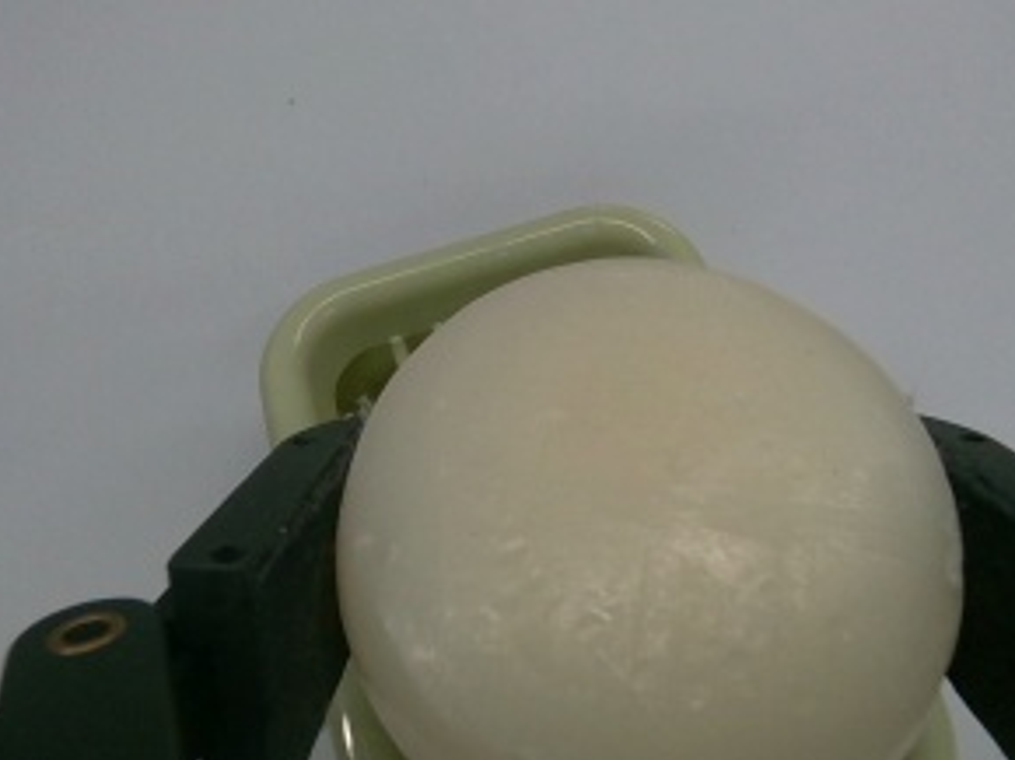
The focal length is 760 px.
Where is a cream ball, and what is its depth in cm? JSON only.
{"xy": [649, 544], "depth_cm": 6.7}
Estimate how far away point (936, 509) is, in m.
0.074
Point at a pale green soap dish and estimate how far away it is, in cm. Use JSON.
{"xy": [355, 323], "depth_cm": 14.4}
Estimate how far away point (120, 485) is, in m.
0.161
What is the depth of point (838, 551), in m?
0.068
